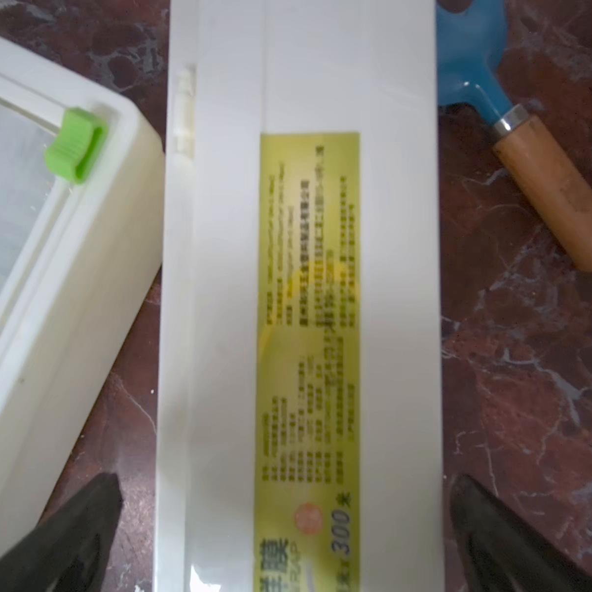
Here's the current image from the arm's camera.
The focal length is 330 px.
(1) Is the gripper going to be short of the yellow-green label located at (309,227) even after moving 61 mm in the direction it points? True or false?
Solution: False
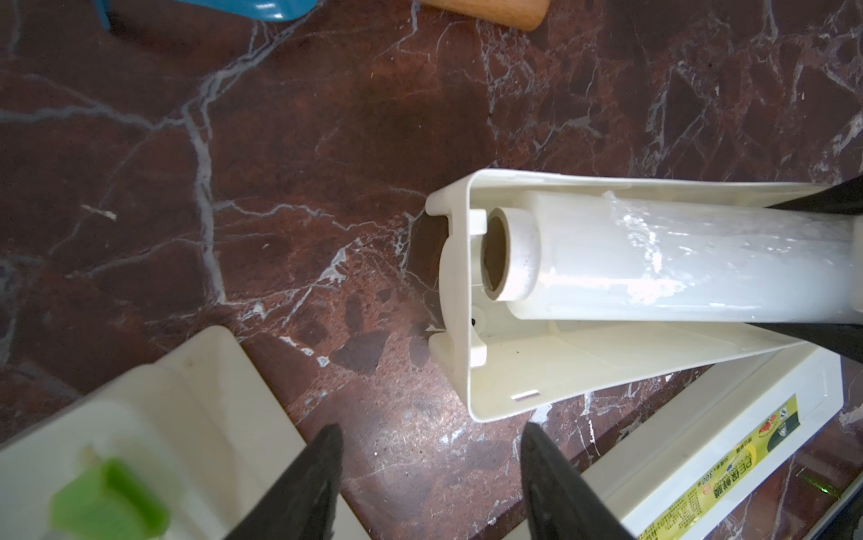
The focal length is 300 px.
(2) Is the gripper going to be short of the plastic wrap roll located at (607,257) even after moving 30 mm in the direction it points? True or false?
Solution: True
